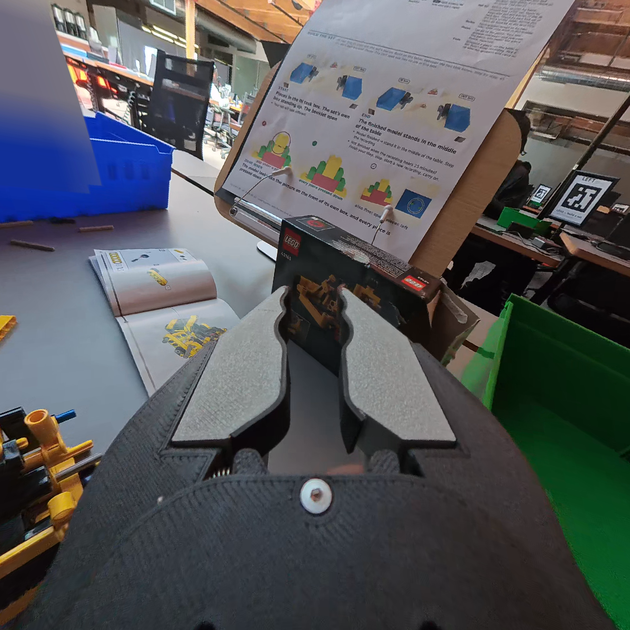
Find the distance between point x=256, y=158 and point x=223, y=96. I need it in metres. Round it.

5.71 m

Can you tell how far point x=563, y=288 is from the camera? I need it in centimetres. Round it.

165 cm

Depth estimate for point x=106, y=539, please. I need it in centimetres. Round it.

5 cm

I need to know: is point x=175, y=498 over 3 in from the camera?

no

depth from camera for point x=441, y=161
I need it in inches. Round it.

11 in

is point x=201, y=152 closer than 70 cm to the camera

no

